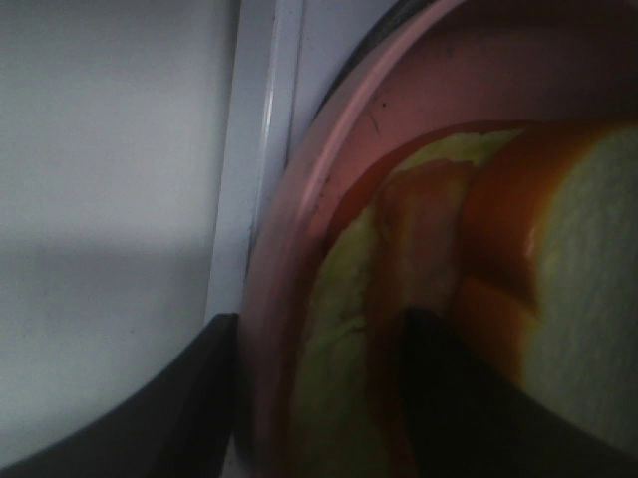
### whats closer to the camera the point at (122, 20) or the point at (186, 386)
point at (186, 386)

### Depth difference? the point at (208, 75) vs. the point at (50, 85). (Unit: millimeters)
24

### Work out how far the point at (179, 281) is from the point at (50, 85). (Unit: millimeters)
73

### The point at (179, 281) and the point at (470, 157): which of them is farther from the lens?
point at (179, 281)

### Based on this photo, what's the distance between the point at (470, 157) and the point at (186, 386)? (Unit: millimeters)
86

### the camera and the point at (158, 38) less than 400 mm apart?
yes

